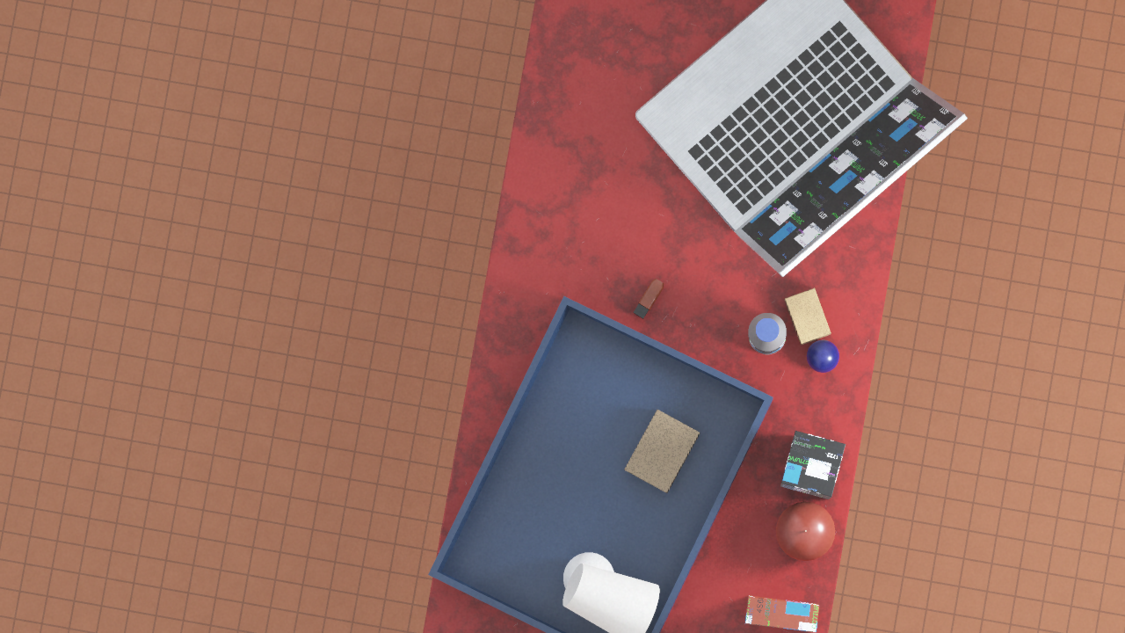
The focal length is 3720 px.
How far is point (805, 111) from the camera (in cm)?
486.8
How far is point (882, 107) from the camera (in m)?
4.854
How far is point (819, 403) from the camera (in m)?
4.854
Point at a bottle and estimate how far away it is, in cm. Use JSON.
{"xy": [767, 333], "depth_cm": 473.4}
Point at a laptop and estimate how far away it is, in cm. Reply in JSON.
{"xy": [795, 124], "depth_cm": 486.8}
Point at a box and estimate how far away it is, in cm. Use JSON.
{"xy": [662, 451], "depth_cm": 482.5}
